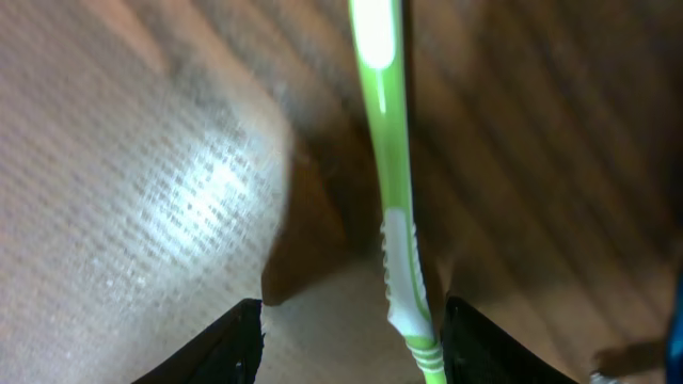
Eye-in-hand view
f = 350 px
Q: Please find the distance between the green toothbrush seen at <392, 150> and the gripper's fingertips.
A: The gap is 2 inches.
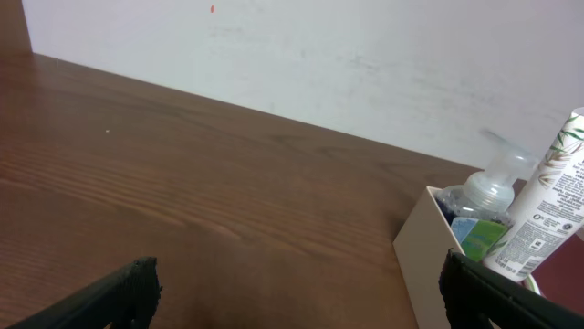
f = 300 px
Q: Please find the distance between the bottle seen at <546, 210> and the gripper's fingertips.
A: The gap is 12 inches.
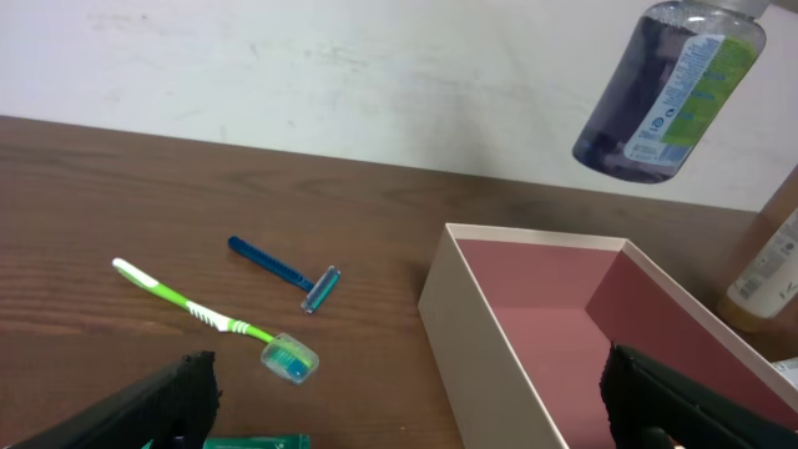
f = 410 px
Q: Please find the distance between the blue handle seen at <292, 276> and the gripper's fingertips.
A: The gap is 11 inches.
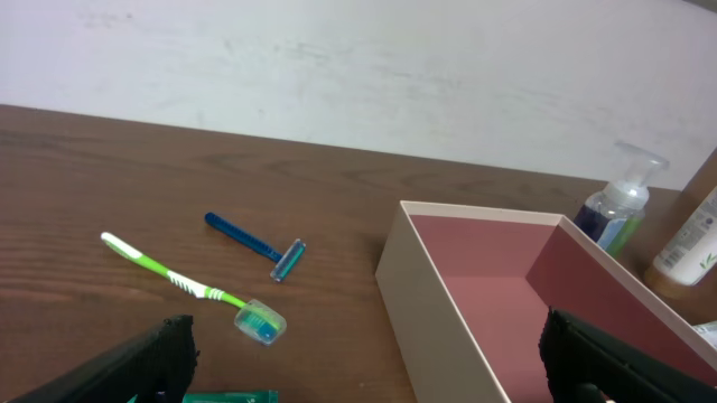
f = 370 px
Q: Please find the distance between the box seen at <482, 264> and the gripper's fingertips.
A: The gap is 14 inches.
